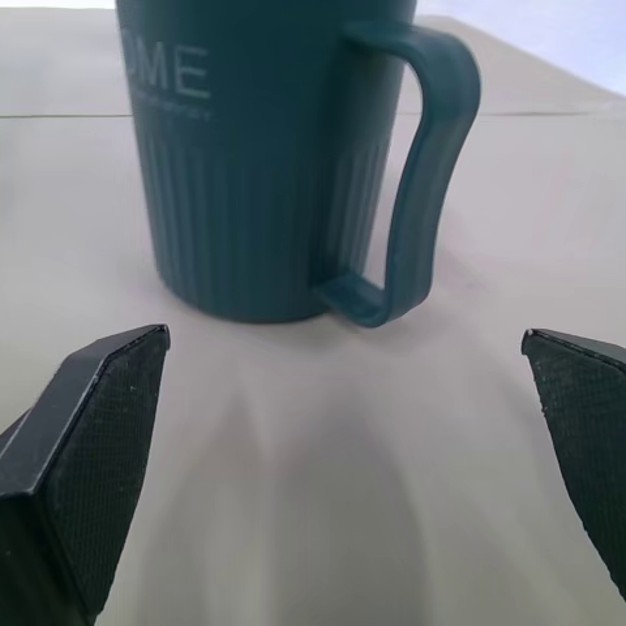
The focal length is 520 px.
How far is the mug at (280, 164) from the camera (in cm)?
14.1
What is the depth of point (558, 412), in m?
0.09
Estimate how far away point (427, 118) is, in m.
0.11
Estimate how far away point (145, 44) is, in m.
0.12
